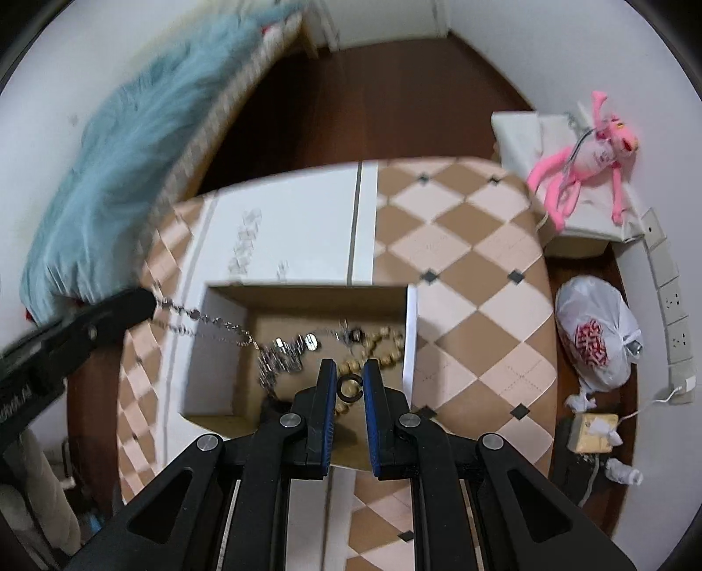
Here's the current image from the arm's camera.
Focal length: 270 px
The spot at pixel <162, 385> has a depth from the camera of 11 inches.
From the spot at pixel <376, 261> to the spot at pixel <500, 496> it is 9 inches.
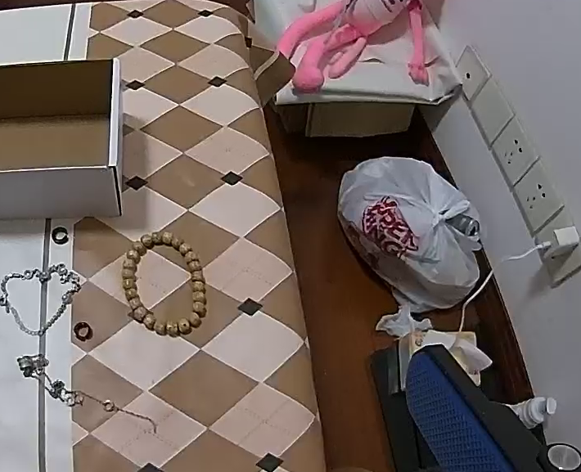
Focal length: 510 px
The spot at pixel <128, 301> has a depth from the camera of 14 inches.
From the spot at pixel <222, 200> to the spot at pixel <4, 189> it is 7 inches.
